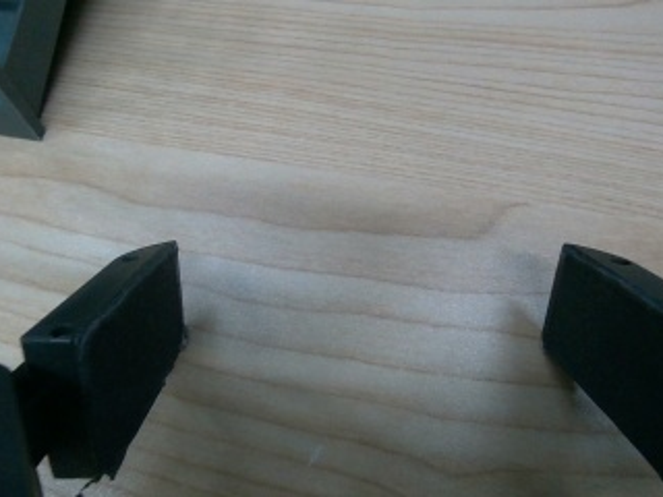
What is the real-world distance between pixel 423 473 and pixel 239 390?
4.1cm

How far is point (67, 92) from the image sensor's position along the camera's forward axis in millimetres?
134

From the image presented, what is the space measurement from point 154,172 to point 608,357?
111 mm

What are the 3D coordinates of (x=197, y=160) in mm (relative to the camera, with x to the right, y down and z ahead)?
(-37, -24, 123)

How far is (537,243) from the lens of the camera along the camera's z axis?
0.371 ft

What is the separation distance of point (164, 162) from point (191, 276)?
36 millimetres

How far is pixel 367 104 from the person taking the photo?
134mm

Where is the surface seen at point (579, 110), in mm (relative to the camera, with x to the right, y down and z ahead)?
(73, -41, 134)

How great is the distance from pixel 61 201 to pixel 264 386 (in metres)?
0.074

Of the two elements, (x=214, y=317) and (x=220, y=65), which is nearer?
(x=214, y=317)

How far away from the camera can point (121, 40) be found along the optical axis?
0.146 m

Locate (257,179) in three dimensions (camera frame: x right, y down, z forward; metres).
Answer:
(-0.020, -0.019, 0.121)

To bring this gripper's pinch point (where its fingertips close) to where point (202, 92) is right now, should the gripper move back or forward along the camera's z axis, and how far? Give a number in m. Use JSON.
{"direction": "forward", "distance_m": 0.023}

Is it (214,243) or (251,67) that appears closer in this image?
(214,243)

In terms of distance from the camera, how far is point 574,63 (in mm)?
144

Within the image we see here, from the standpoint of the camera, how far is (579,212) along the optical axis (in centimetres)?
11.8

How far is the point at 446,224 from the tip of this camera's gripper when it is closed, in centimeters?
2.7

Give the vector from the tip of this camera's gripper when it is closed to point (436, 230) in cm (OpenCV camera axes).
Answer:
(2.1, -1.1, 0.2)

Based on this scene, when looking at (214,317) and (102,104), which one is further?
(102,104)

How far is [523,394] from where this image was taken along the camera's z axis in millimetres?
96

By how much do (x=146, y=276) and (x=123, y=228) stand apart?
4.6 centimetres

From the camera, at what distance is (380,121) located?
131 mm

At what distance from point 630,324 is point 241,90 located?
11.5 cm

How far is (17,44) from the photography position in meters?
0.117

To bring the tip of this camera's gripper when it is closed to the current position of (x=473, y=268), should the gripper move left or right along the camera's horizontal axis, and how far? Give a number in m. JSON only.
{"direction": "right", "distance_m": 0.029}
